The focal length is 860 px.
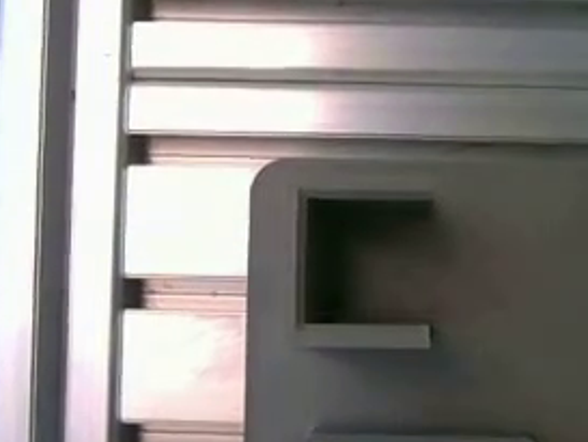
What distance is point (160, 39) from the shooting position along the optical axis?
246 millimetres

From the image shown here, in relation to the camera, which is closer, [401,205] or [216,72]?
[401,205]

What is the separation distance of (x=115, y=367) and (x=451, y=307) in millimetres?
94

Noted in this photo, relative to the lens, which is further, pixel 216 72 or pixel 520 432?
pixel 216 72

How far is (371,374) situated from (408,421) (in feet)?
0.052

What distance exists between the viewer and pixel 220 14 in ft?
0.808

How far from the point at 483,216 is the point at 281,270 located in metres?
0.056

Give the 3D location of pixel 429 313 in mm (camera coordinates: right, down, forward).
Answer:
(36, 25, 225)

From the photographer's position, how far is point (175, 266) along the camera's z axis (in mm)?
240

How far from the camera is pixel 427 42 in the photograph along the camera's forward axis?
0.237m

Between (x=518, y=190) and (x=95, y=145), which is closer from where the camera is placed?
(x=518, y=190)

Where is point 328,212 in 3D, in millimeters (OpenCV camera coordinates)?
(9, -2, 211)

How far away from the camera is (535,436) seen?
218mm

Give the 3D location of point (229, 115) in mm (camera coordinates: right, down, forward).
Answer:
(-17, -29, 242)

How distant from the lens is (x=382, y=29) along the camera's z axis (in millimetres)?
238

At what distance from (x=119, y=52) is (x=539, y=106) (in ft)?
0.385

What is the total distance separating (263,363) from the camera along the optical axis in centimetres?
22.9

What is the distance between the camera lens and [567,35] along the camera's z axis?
23.2 centimetres

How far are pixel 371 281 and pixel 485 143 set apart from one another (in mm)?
50

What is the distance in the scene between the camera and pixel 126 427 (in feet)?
0.788

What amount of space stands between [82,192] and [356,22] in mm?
89
